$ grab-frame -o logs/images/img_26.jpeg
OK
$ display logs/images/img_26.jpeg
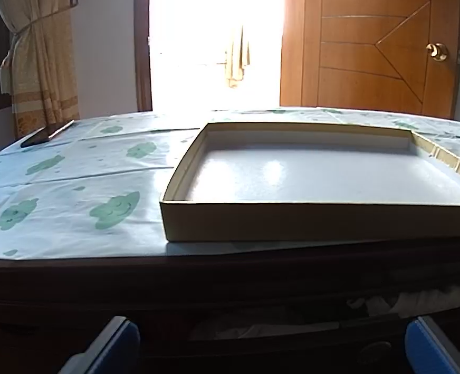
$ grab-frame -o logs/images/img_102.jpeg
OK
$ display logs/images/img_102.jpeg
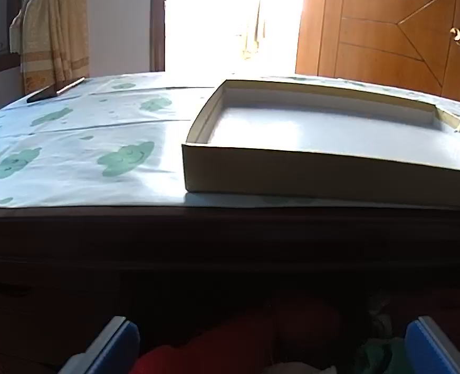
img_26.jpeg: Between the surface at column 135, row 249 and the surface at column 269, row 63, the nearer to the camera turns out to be the surface at column 135, row 249.
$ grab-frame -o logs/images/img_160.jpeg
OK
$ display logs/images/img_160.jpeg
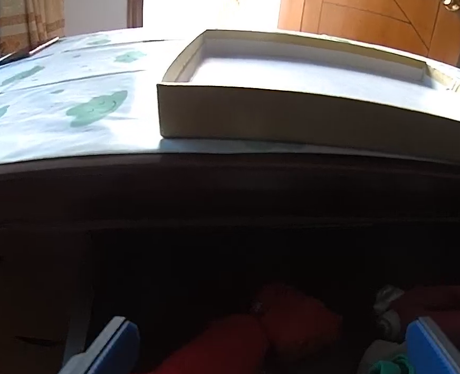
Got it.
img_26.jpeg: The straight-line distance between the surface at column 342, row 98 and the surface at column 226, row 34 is 1.96 m.
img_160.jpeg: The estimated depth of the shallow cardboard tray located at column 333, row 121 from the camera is 0.17 m.
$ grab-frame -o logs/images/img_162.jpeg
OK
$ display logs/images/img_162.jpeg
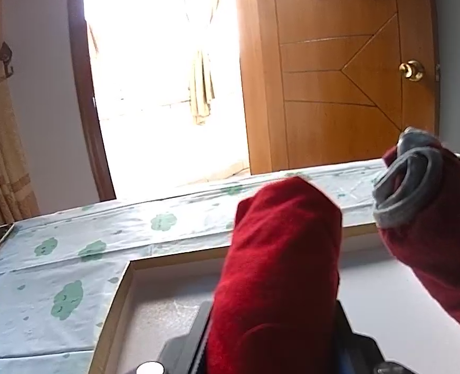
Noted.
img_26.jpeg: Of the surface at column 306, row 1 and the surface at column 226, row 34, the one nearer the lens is the surface at column 306, row 1.
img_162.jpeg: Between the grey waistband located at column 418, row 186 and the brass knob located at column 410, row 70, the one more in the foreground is the grey waistband.
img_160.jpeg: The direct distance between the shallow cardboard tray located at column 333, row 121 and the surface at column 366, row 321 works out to 0.16 m.
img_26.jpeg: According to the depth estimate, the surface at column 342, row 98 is 1.22 m from the camera.
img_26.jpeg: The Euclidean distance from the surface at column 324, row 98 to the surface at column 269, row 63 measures 1.87 m.
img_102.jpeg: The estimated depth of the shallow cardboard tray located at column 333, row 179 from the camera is 0.19 m.
